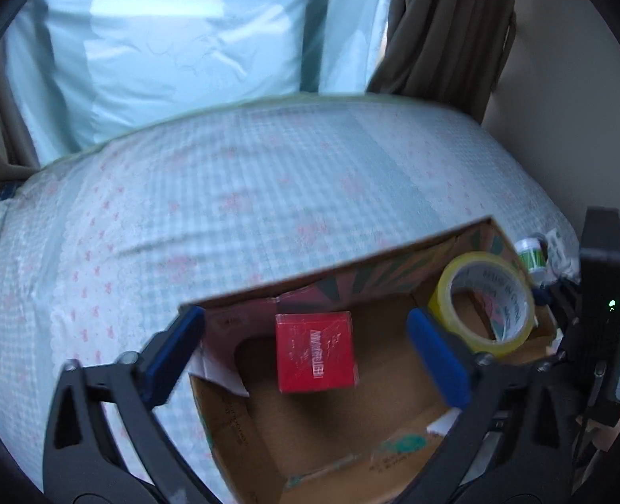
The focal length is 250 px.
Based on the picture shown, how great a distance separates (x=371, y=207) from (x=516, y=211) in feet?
1.29

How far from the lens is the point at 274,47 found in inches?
21.57

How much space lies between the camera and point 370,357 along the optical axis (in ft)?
0.79

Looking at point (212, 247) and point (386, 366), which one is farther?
point (212, 247)

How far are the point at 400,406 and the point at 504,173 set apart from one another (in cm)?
64.8

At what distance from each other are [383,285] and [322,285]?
0.08m

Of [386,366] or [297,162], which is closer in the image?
[386,366]

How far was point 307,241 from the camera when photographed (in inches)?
13.02

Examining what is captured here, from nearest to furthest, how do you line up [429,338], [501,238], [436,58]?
[429,338] < [501,238] < [436,58]

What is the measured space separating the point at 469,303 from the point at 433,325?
0.24 m

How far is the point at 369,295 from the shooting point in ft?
0.81

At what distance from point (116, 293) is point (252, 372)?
0.729ft

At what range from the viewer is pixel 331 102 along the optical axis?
535 mm

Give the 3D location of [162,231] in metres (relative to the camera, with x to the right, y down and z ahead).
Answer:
(-0.218, -0.028, 0.316)

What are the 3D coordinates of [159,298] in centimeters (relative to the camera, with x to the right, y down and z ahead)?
(-19.1, 6.2, 26.7)

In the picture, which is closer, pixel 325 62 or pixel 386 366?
pixel 386 366

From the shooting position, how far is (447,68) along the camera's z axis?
0.56 m

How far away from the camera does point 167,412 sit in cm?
19.4

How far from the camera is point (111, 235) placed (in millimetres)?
301

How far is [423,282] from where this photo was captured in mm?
283

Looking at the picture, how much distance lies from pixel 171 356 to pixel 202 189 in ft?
1.10

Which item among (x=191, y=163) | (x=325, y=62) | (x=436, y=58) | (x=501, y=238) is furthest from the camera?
(x=325, y=62)

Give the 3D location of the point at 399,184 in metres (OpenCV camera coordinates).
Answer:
(0.160, -0.119, 0.408)
